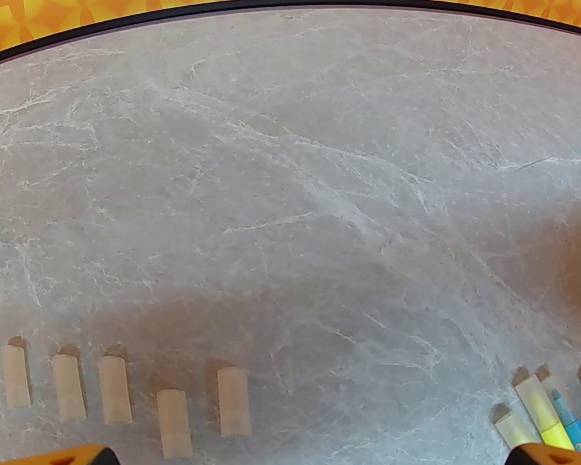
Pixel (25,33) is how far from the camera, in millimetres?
388 mm

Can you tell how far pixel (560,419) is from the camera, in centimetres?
21 cm

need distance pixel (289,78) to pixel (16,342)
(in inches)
11 in

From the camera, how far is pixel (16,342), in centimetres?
23 cm

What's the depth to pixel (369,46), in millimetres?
395 mm

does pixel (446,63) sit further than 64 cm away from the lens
No

